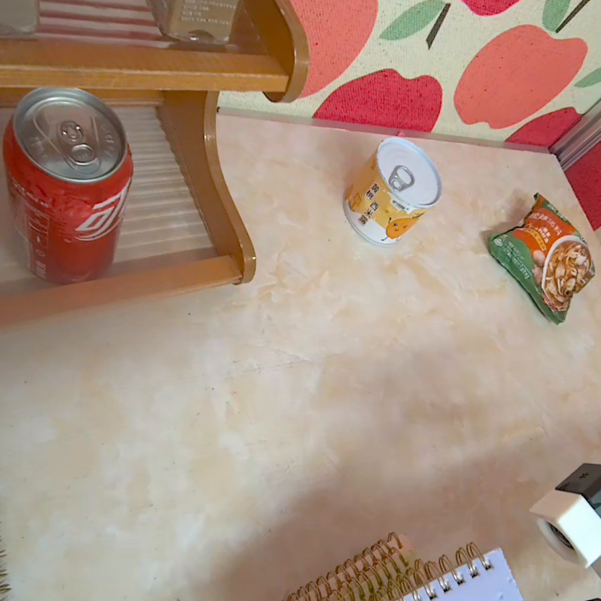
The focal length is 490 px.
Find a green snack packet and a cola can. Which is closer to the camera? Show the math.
Green snack packet: at (542, 252), depth ≈ 55.8 cm
Cola can: at (68, 162), depth ≈ 24.6 cm
Compare the depths: 24.6 < 55.8
Closer: cola can
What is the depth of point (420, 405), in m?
0.437
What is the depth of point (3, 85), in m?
0.206
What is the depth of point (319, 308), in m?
0.432
